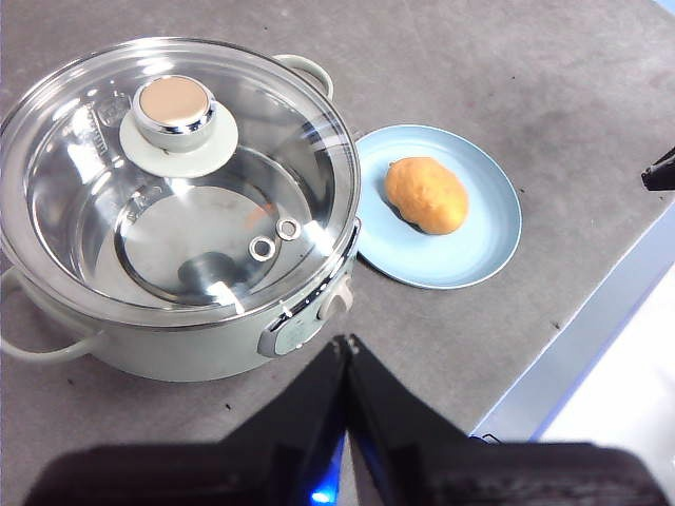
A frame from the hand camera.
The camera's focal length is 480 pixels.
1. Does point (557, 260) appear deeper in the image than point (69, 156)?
Yes.
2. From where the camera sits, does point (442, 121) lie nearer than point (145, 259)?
No.
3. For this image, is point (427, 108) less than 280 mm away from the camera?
No.
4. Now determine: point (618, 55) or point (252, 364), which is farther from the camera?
point (618, 55)
